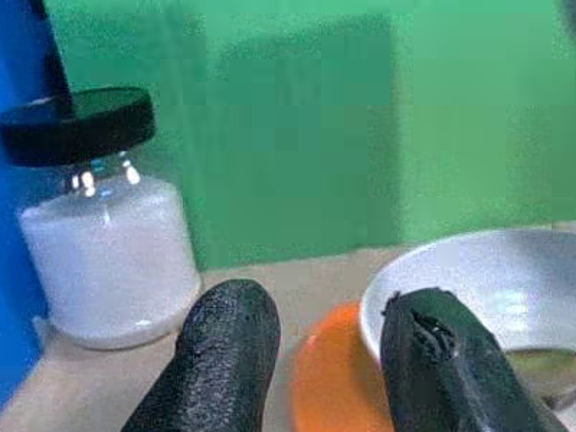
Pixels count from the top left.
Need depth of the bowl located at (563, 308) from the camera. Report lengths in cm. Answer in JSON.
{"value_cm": 31.5}

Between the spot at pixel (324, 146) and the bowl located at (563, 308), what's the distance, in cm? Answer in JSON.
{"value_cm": 21.3}

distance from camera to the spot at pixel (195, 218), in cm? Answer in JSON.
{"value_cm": 46.9}

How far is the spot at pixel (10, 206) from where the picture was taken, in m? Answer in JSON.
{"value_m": 0.396}

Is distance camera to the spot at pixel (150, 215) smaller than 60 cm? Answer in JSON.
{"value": true}

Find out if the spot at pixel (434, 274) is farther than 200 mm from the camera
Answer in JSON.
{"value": true}

